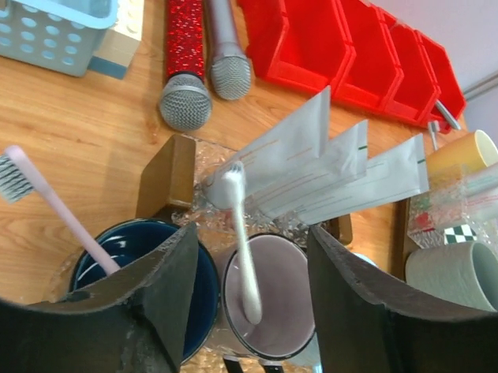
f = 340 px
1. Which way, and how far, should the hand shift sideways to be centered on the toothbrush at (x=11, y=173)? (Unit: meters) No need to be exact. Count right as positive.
-0.10
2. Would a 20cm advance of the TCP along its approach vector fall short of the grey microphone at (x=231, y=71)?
yes
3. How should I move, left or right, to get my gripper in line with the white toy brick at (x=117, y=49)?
left
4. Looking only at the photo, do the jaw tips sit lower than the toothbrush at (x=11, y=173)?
yes
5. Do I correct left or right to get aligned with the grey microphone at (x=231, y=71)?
left
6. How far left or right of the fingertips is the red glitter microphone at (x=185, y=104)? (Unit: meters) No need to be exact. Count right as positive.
-0.06
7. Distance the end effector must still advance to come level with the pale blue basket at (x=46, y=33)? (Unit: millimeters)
166
